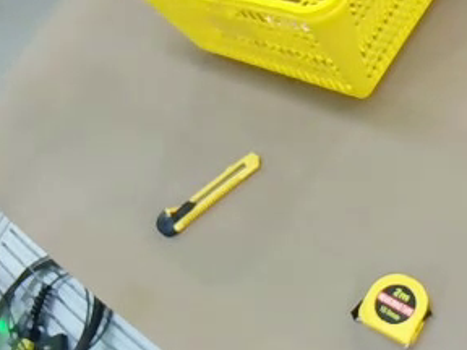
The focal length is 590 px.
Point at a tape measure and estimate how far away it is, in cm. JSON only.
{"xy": [396, 307], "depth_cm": 53.4}
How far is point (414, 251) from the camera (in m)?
0.574
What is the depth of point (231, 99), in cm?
72.9
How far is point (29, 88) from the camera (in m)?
0.908
